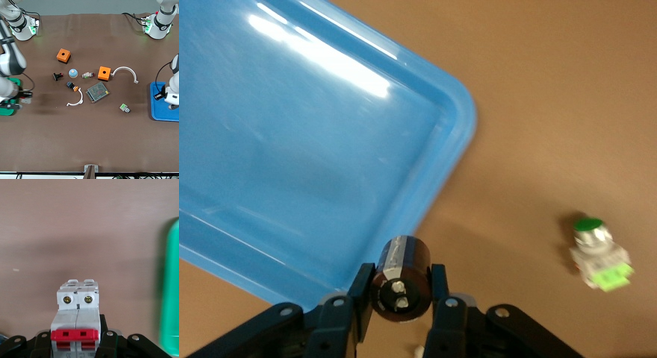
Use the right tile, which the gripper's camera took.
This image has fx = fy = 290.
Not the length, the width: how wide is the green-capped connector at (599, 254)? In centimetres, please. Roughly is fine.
About 4 centimetres, judging by the image.
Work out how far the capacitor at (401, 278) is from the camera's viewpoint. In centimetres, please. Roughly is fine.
Looks like 14 centimetres.
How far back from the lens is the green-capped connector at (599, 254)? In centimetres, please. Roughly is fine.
The depth is 26 centimetres.
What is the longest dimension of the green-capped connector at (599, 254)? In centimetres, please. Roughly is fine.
7 centimetres end to end.
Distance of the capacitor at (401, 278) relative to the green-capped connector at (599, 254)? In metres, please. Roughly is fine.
About 0.22 metres, straight-line.
